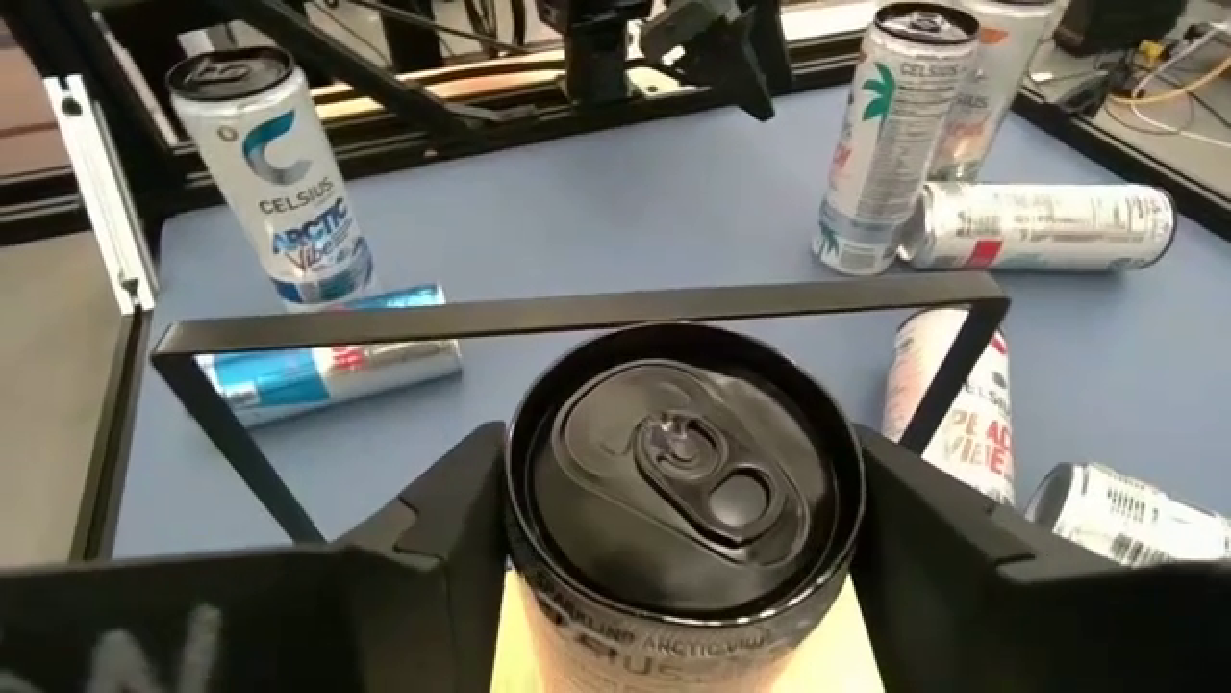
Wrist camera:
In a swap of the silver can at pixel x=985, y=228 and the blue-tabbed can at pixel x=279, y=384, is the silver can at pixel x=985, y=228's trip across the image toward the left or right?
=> Left
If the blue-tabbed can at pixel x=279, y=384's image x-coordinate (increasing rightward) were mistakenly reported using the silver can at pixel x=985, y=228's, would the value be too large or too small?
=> Too large
